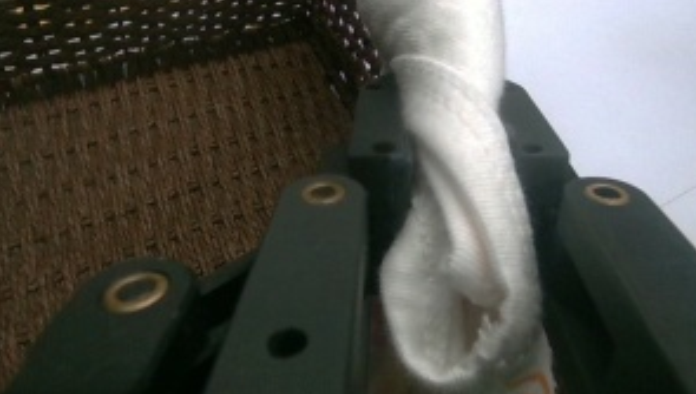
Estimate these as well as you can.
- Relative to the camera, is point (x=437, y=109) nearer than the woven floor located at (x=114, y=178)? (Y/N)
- Y.
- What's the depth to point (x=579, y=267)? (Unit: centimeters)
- From where the picture was taken, point (x=579, y=267) is about 7.1 cm away.
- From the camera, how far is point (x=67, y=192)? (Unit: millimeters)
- The range from the camera to point (x=67, y=192) is 300 mm.
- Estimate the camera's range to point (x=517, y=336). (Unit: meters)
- Along the camera's viewing axis, point (x=517, y=336) is 0.079 m out.
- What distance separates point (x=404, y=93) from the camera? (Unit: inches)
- From the viewpoint of this photo, point (x=404, y=93) is 3.9 in away.
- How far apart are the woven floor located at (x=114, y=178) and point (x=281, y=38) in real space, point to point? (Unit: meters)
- Measured point to point, the woven floor located at (x=114, y=178) and point (x=281, y=38) are 0.157 m apart.
